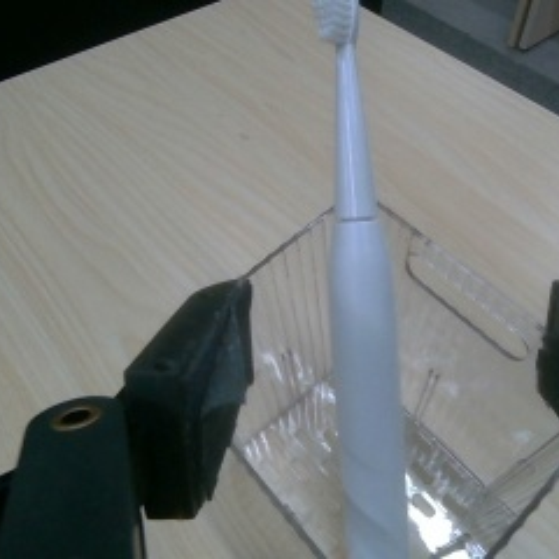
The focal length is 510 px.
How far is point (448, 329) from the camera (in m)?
0.193
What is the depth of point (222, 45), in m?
0.441
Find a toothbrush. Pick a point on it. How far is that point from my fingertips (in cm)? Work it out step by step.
Where the fingertips would meet: at (390, 308), depth ~ 11.2 cm
Toothbrush: at (364, 310), depth ~ 16.4 cm
Ahead = object depth - fingertip depth = 16.4 - 11.2 = 5.2 cm
Right of the fingertips ~ -0.4 cm
Down from the fingertips ~ 0.4 cm
Distance = sqrt(ahead**2 + right**2 + down**2) = sqrt(5.2**2 + (-0.4)**2 + 0.4**2) = 5.2 cm
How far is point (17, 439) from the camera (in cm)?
24.3
